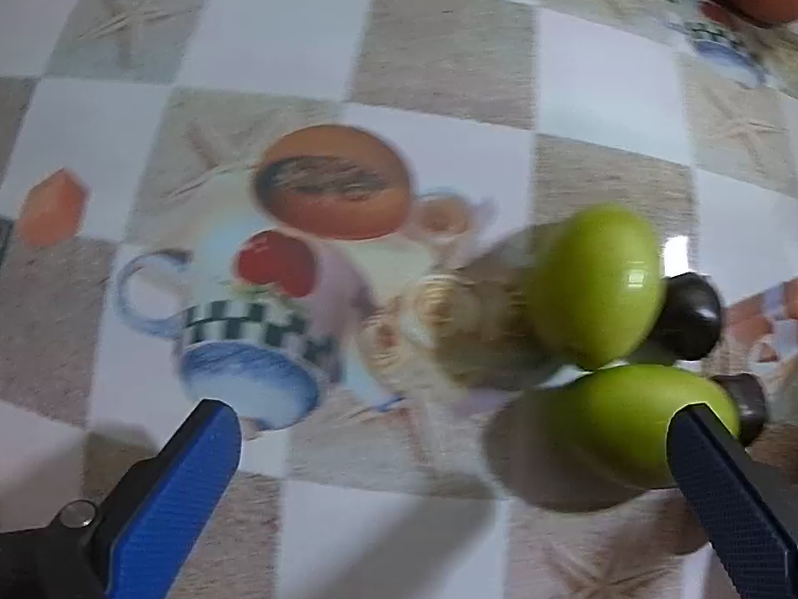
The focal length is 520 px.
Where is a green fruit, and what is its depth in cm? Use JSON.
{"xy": [593, 284], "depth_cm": 13.1}
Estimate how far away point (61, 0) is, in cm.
16.6
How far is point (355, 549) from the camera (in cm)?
13.1
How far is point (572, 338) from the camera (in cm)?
13.2
